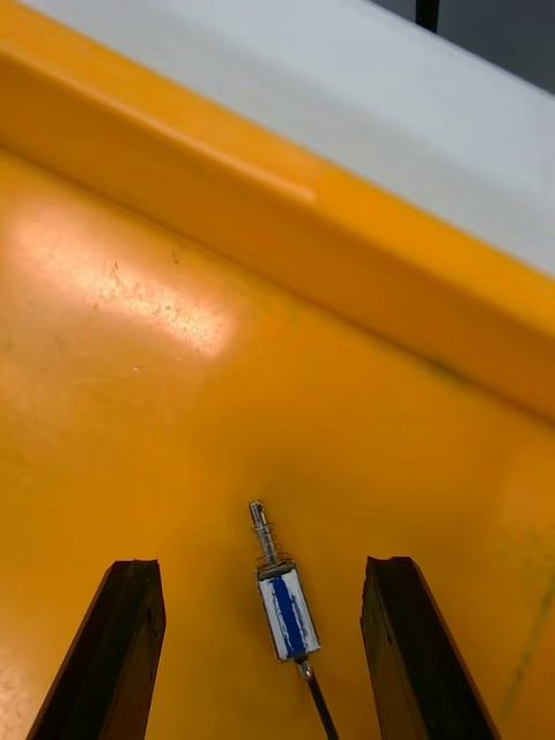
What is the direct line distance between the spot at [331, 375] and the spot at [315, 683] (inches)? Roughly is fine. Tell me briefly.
The distance of the spot at [331, 375] from the spot at [315, 683] is about 5 inches.
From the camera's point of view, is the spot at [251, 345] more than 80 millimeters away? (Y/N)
Y
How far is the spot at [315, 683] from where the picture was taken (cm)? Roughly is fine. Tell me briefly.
In this image, the depth of the spot at [315, 683] is roughly 17 centimeters.
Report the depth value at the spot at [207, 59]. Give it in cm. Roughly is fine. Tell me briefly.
In camera coordinates, the spot at [207, 59] has a depth of 20 centimeters.
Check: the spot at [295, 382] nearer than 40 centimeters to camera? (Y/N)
Y
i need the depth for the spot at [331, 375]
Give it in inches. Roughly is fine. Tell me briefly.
From where the picture was taken, the spot at [331, 375] is about 7 inches away.
